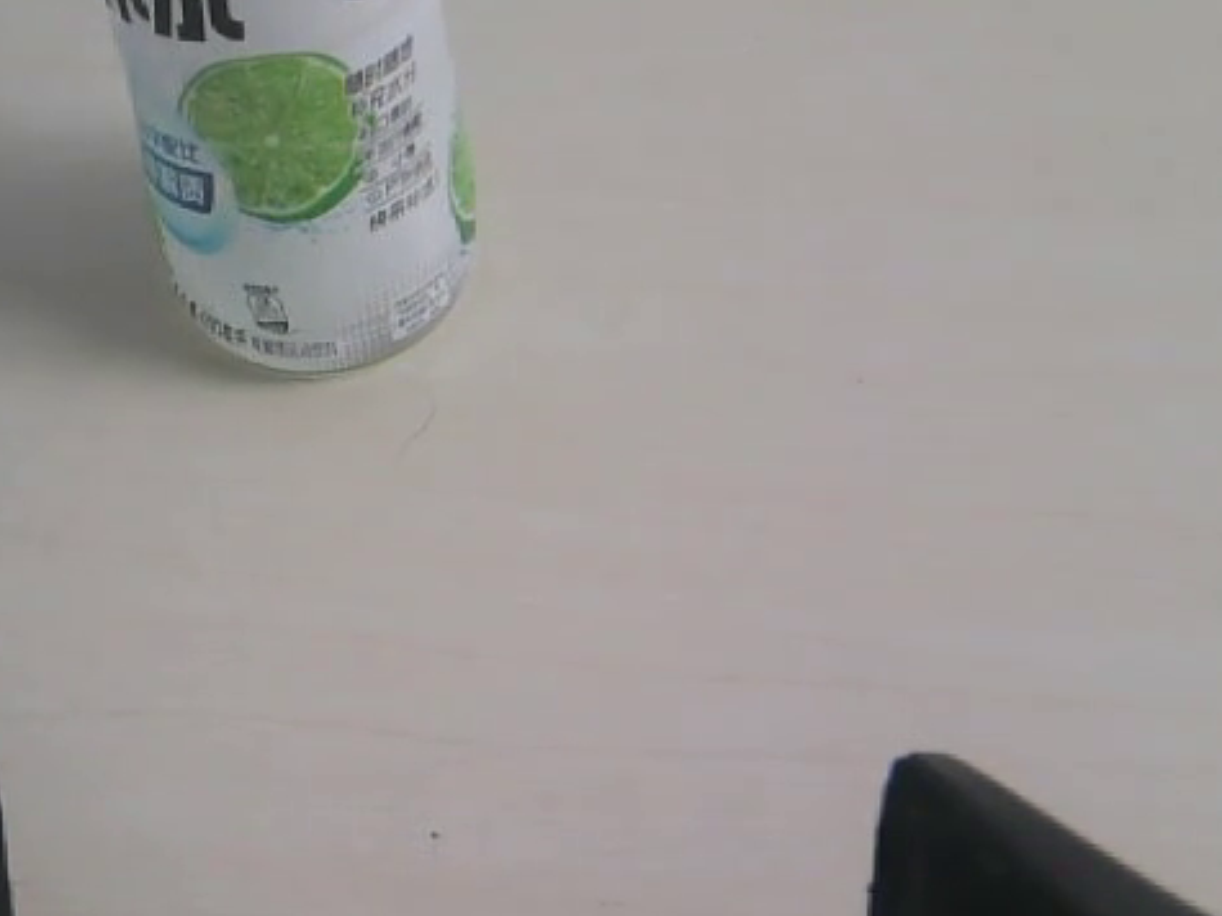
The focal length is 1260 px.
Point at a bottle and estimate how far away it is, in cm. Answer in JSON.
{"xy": [284, 52], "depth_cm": 21.2}
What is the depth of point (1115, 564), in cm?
25.0
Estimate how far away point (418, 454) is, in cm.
27.3
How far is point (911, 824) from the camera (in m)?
0.10
